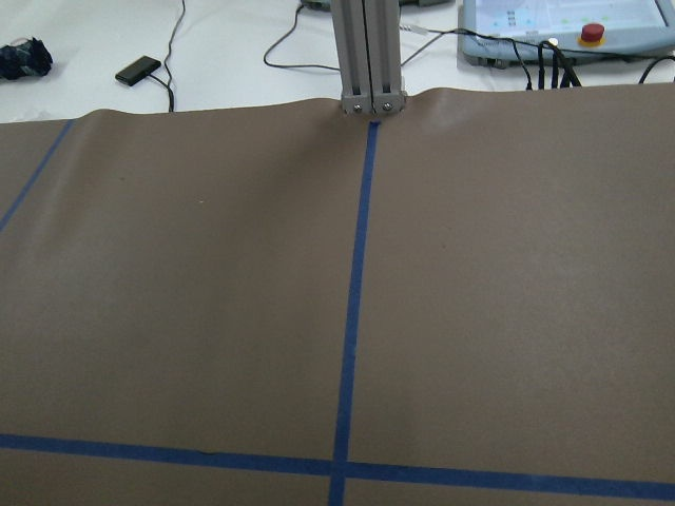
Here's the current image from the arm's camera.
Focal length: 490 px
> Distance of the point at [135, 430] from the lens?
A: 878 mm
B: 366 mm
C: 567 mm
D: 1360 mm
B
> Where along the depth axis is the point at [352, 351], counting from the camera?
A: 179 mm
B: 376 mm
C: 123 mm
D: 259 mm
B
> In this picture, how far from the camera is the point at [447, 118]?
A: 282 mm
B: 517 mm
B
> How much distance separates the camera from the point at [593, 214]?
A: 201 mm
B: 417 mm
B
